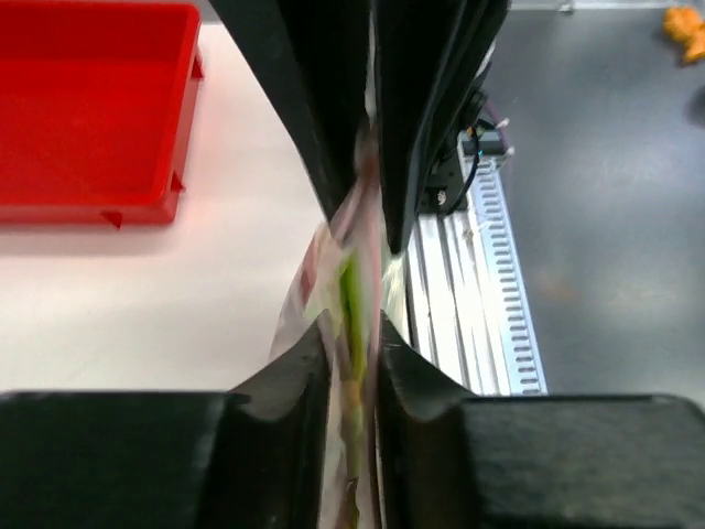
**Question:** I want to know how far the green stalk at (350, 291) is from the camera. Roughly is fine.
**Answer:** Around 126 millimeters.

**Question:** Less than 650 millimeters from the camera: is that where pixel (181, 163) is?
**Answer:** yep

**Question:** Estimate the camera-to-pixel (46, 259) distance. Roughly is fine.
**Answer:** Maybe 481 millimeters.

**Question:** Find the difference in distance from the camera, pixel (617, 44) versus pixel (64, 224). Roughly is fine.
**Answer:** About 147 millimeters.

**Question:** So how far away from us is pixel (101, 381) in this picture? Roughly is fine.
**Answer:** Close to 433 millimeters.

